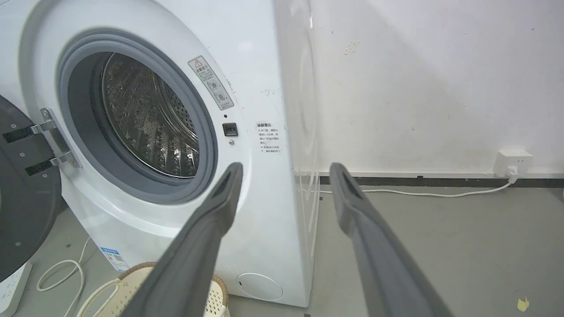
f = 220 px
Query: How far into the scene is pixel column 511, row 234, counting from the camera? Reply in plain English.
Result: Judging by eye, pixel column 511, row 234 is 61.2 centimetres from the camera.
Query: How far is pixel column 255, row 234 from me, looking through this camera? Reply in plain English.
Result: Pixel column 255, row 234 lies at roughly 41.4 centimetres from the camera.
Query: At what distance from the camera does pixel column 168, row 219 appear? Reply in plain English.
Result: Pixel column 168, row 219 has a depth from the camera of 49.2 centimetres.
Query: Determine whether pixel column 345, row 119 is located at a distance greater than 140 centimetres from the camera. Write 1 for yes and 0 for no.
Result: 0
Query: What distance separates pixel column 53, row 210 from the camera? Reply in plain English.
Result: The depth of pixel column 53, row 210 is 45.3 centimetres.
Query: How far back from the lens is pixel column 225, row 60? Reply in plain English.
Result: The z-distance from the camera to pixel column 225, row 60 is 27.3 centimetres.
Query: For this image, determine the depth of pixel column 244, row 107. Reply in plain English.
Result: The depth of pixel column 244, row 107 is 29.7 centimetres.
